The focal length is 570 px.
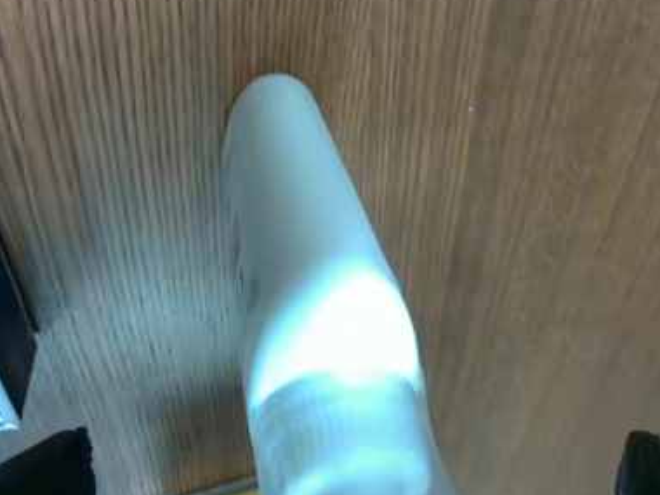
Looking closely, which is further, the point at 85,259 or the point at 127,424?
the point at 127,424

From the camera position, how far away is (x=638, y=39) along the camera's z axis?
7.03 inches

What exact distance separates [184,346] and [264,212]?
0.126 meters

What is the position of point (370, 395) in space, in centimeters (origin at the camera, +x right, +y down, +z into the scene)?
(0.7, 2.3, 8.8)

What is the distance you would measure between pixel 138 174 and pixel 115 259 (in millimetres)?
33

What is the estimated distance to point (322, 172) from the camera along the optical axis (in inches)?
4.40

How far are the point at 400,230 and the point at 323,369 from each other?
12.1 cm

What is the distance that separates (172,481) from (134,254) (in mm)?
133

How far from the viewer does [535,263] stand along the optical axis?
0.755 ft

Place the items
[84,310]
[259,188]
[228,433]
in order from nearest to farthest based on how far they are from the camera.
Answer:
[259,188] → [84,310] → [228,433]

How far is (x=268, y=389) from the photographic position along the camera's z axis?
0.093 metres

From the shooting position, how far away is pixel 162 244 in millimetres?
187

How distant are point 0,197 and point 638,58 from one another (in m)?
0.204

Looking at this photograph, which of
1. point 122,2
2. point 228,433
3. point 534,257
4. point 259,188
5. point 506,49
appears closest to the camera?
point 259,188

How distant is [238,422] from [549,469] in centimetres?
20.9

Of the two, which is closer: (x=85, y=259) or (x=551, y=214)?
(x=85, y=259)

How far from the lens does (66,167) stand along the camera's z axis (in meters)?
0.166

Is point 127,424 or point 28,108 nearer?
point 28,108

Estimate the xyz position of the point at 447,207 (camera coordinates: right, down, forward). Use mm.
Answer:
(43, -14, 203)

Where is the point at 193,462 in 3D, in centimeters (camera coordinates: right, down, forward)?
(-6.2, 9.9, 26.0)

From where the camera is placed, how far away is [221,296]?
0.205m

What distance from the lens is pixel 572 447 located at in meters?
0.331

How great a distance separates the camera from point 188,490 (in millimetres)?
272
